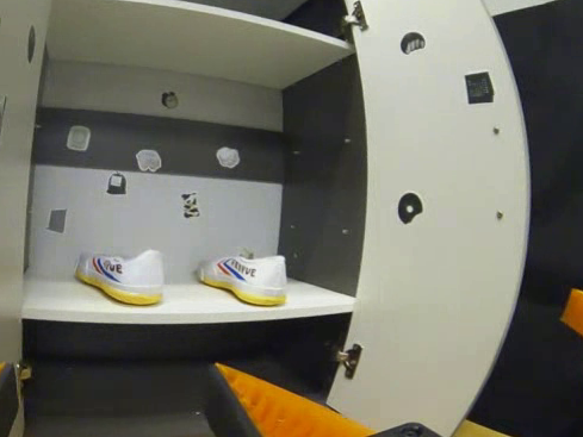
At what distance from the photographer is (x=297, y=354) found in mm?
668

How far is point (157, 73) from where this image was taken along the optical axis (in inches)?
27.31

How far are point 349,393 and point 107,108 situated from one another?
713 millimetres

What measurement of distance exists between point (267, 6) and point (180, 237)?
0.595 metres

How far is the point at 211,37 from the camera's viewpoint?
22.00 inches

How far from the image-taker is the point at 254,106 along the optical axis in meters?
0.812

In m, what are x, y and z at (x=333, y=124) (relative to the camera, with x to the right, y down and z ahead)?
(0.085, -0.185, 0.676)

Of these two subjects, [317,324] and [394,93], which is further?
[317,324]

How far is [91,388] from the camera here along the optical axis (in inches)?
18.02

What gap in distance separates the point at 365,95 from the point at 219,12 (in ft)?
0.870

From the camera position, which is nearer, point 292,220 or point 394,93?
point 394,93

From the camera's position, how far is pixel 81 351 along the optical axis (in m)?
0.569

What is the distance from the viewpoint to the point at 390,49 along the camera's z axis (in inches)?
20.42

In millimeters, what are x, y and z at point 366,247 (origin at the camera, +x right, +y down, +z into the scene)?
(116, 47, 564)

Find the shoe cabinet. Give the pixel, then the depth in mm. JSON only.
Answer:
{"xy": [185, 38], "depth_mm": 558}

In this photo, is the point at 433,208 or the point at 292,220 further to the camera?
the point at 292,220

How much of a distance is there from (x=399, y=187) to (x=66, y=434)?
55.0cm

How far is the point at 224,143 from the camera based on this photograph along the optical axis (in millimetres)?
780
